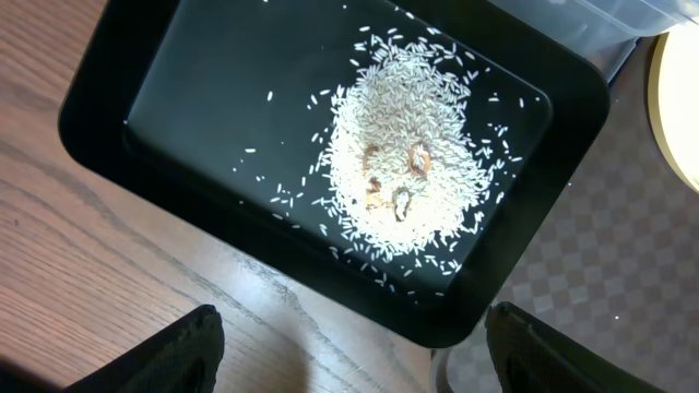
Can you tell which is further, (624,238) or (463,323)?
(624,238)

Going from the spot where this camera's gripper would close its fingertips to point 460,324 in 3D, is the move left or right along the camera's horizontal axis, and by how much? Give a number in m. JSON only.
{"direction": "right", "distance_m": 0.069}

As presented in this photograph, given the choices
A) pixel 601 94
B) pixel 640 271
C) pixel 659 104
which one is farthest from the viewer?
pixel 640 271

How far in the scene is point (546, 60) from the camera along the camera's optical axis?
0.674ft

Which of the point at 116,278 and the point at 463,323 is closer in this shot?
the point at 463,323

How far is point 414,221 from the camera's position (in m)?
0.24

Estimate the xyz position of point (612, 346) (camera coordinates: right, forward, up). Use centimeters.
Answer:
(18.7, 25.2, -10.8)

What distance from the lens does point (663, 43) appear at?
0.708 feet

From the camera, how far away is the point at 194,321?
81 millimetres

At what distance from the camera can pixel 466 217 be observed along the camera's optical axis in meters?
0.24

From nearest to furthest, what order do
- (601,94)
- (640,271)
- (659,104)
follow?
(601,94) → (659,104) → (640,271)

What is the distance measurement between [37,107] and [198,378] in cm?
26.0

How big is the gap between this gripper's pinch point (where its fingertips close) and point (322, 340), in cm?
18.0

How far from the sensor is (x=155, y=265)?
25.3 cm

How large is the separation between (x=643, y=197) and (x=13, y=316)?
458 millimetres

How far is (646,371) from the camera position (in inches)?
10.02

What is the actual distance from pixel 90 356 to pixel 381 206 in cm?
24.6

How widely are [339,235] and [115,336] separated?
18.5 cm

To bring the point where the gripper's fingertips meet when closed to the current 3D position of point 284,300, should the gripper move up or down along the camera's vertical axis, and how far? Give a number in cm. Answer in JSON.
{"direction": "down", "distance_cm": 4.1}

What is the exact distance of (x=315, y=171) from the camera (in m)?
0.24

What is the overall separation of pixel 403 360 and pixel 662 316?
18.6cm

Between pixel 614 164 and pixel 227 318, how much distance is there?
0.950 ft

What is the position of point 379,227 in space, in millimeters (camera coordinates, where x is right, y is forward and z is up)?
(19, 242, -21)

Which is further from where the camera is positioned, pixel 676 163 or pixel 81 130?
pixel 676 163

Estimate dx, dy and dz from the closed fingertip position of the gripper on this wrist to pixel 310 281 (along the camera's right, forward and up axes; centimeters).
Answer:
(-2.4, 11.8, -1.7)

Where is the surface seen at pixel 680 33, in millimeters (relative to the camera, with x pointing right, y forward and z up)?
(201, 215, 100)

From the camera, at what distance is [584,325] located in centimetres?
25.1
